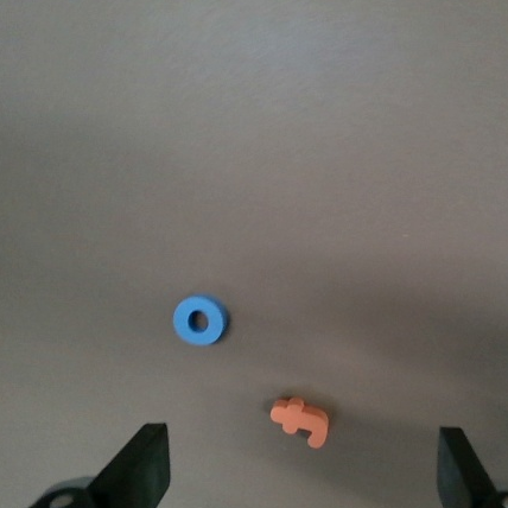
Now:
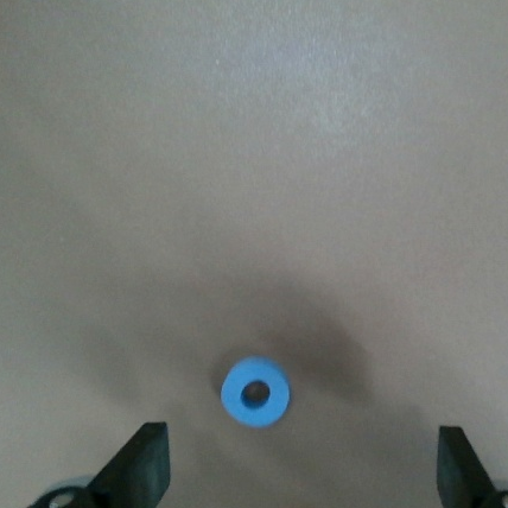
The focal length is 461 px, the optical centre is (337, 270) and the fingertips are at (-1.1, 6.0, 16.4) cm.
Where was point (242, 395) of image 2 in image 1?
[189, 322]
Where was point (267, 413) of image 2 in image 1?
[211, 333]
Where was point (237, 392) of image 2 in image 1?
[184, 325]
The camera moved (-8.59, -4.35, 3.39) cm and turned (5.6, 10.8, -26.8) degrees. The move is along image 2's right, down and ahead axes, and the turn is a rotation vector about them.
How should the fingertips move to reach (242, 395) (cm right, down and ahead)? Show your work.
Match in image 1: (189, 322)
Lens distortion: small
Without the rotation = (189, 322) rotated by (-5.6, -10.8, 26.8) degrees = (67, 272)
Shift in x = 67 - 242 = -175 px
Pixels from centre = 67 - 337 = -270 px
Depth = (focal length * move right - pixels from centre * move ahead) / shift = (461 * (-8.59) - (-270) * 3.39) / (-175) = (-3959.99 - (-915.3)) / (-175) = -3044.69 / (-175) = 17.4 cm
Right of the camera = (x - centre x) * depth / focal length = (242 - 337) * 17.4 / 461 = -3.6 cm
Down from the camera = (y - centre y) * depth / focal length = (395 - 270) * 17.4 / 461 = 4.7 cm
From the fingertips = (right, down, depth) - fingertips = (-3.6, 4.7, 17.4) - (-1.1, 6.0, 16.4) = (-2.5, -1.3, 1.0) cm
Between the fingers? maybe
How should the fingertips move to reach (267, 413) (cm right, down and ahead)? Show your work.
Match in image 1: (211, 333)
Lens distortion: small
Without the rotation = (211, 333) rotated by (-5.6, -10.8, 26.8) degrees = (84, 294)
Shift in x = 84 - 267 = -183 px
Pixels from centre = 84 - 337 = -253 px
Depth = (focal length * move right - pixels from centre * move ahead) / shift = (461 * (-8.59) - (-253) * 3.39) / (-183) = (-3959.99 - (-857.67)) / (-183) = -3102.32 / (-183) = 17.0 cm
Right of the camera = (x - centre x) * depth / focal length = (267 - 337) * 17.0 / 461 = -2.6 cm
Down from the camera = (y - centre y) * depth / focal length = (413 - 270) * 17.0 / 461 = 5.3 cm
From the fingertips = (right, down, depth) - fingertips = (-2.6, 5.3, 17.0) - (-1.1, 6.0, 16.4) = (-1.5, -0.7, 0.6) cm
Between the fingers? maybe
